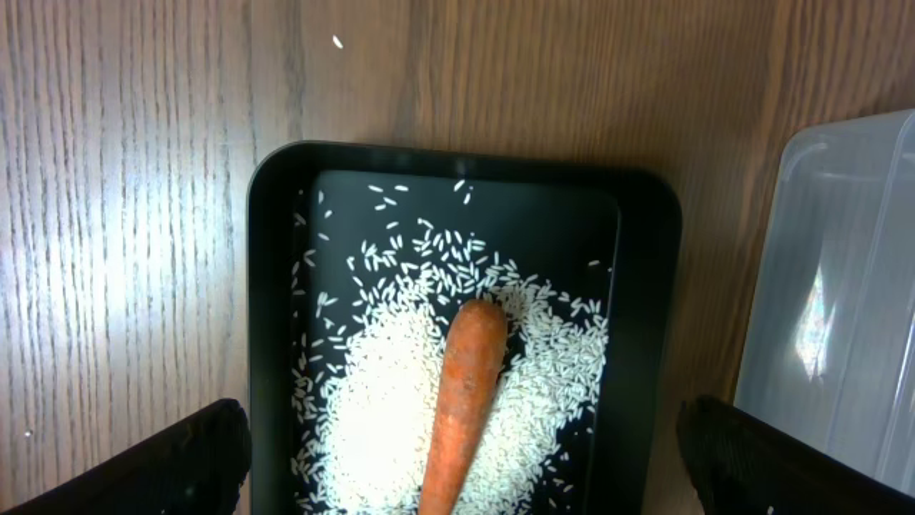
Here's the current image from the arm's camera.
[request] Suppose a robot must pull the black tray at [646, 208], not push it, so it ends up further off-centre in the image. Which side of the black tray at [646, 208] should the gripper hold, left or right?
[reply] Right
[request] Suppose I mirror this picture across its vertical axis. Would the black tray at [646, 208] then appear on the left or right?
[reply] Left
